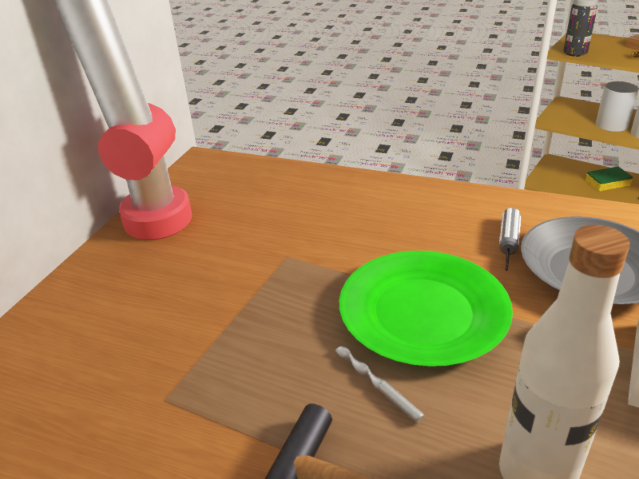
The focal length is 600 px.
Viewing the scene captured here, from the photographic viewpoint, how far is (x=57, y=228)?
0.73 metres

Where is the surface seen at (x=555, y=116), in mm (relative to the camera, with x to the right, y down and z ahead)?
(691, -362, 1752)

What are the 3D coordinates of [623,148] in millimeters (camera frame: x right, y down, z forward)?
(1227, -366, 2413)

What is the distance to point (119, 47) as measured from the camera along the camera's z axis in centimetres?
66.6

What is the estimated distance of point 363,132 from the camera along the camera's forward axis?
8.717 feet

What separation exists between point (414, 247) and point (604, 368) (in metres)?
0.37

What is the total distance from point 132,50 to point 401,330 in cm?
52.3

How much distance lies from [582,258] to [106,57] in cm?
54.0

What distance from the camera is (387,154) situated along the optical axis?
2476 millimetres

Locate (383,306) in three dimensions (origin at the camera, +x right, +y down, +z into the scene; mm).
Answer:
(69, 73, 645)

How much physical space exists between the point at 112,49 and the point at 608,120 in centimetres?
142.7

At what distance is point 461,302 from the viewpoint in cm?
64.5

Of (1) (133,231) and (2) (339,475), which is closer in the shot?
(2) (339,475)

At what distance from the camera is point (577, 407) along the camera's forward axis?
393 mm

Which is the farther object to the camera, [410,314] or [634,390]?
[410,314]

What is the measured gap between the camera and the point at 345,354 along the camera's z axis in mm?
588

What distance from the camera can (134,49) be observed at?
814 mm

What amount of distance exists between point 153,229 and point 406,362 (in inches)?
14.89

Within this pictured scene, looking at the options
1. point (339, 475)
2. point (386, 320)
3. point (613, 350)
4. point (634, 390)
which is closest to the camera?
point (613, 350)

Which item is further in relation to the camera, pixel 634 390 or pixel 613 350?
pixel 634 390

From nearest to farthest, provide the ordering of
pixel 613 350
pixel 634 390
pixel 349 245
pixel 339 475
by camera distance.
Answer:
pixel 613 350 < pixel 339 475 < pixel 634 390 < pixel 349 245

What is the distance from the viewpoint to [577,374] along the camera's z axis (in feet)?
1.24

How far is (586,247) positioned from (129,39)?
26.40 inches
